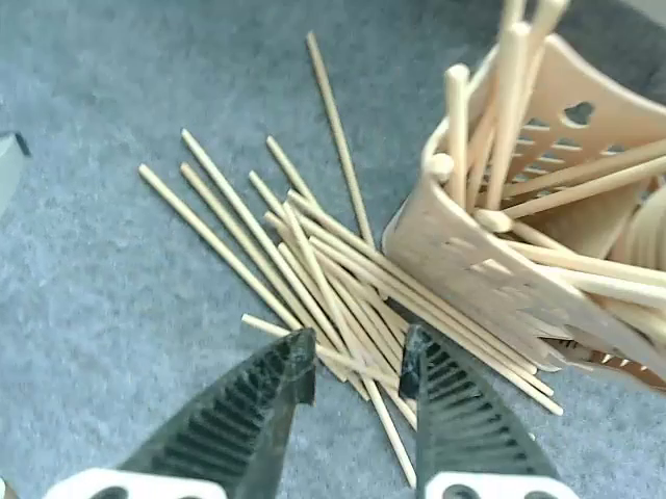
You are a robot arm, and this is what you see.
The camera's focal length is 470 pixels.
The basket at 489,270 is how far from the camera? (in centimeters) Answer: About 18.9 cm
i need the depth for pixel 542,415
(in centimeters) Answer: About 29.6 cm
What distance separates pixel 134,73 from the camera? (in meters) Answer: About 0.324 m
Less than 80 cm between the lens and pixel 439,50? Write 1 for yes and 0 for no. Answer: 1
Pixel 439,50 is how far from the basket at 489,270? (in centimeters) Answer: About 21.2 cm
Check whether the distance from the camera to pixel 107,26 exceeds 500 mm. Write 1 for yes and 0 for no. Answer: 0
